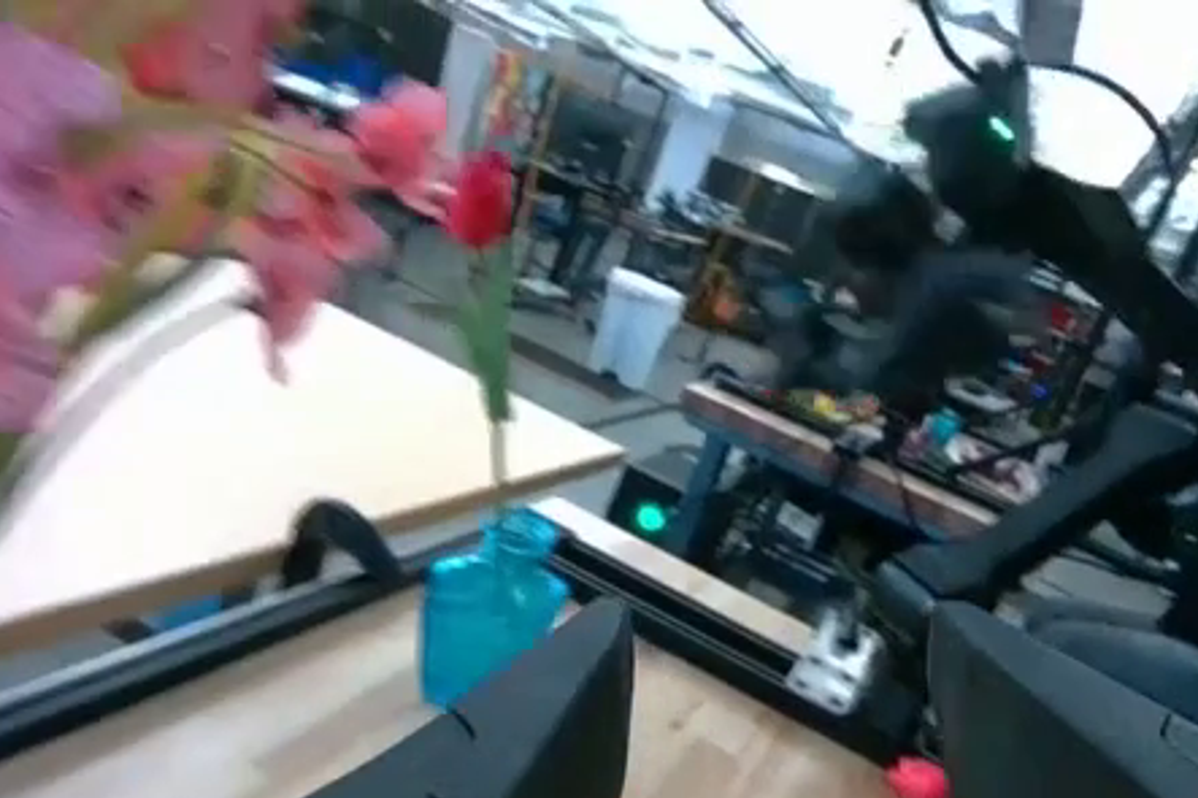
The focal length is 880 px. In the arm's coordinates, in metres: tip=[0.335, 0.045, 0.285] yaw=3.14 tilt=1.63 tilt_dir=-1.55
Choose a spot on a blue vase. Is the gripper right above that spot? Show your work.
Blue vase: pixel (493, 593)
Spot straight below the gripper: below the picture
Error right in the picture ≈ -0.080 m
Error up in the picture ≈ 0.390 m
Picture right, in the arm's axes = (cos(yaw), sin(yaw)) = (cos(3.14), sin(3.14)) = (-1.000, 0.002)
Picture up, in the arm's axes = (-sin(yaw), cos(yaw)) = (-0.002, -1.000)
Move = error right * picture right + error up * picture up = -0.080 * (-1.000, 0.002) + 0.390 * (-0.002, -1.000) = (0.079, -0.390) m
Goal = tip + move = (0.335, 0.045) + (0.079, -0.390) = (0.414, -0.345) m
Distance to move = sqrt(0.079^2 + (-0.390)^2) = 0.398 m
Lined up (within 0.02 m)? 0.398 >= 0.02, so no
